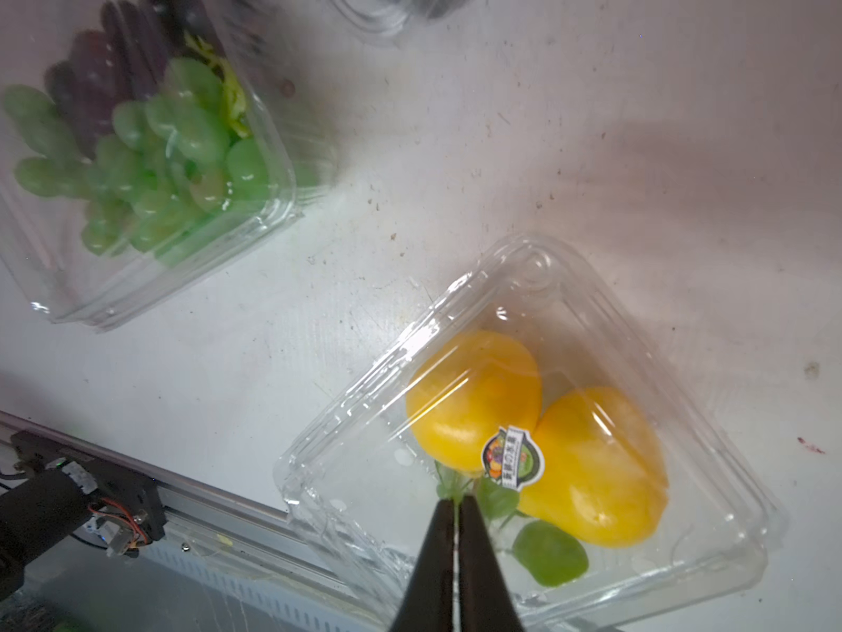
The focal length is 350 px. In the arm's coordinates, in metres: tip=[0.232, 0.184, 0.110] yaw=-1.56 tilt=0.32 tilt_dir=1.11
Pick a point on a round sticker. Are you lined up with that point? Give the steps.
Round sticker: pixel (512, 456)
Going straight down, the gripper lands at: (497, 415)
Error right in the picture ≈ 0.008 m
Error up in the picture ≈ -0.013 m
Picture right, in the arm's axes = (cos(yaw), sin(yaw)) = (cos(-1.56), sin(-1.56)) = (0.011, -1.000)
Picture up, in the arm's axes = (-sin(yaw), cos(yaw)) = (1.000, 0.011)
Move = error right × picture right + error up × picture up = 0.008 × (0.011, -1.000) + (-0.013) × (1.000, 0.011) = (-0.013, -0.008) m
Target = tip + move = (0.232, 0.184) + (-0.013, -0.008) = (0.219, 0.176) m
Distance to move = √((-0.013)² + (-0.008)²) = 0.015 m
Lined up (within 0.02 m)? 0.015 < 0.02, so yes
